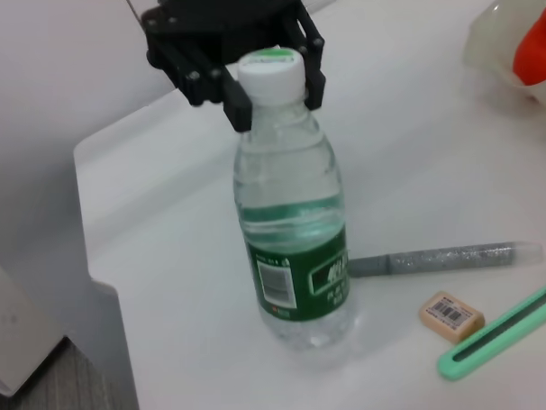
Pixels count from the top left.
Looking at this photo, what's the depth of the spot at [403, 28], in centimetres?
approx. 72.7 centimetres
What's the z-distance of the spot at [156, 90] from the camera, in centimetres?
approx. 91.1 centimetres
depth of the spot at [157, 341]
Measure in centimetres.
approx. 43.1 centimetres
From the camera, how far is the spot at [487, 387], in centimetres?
approx. 29.5 centimetres
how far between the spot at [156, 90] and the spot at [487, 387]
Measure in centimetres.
approx. 74.7 centimetres
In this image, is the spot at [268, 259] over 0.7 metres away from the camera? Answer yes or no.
no
